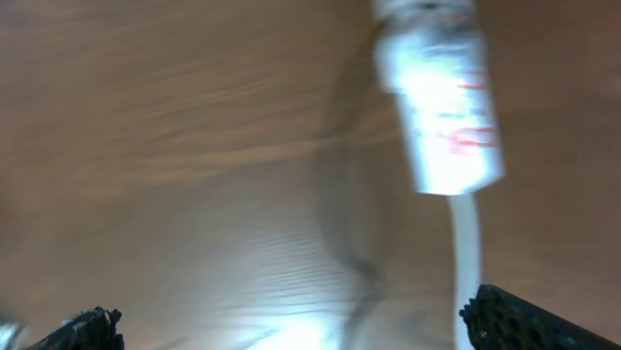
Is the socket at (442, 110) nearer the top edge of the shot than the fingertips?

yes

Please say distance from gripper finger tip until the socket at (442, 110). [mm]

304

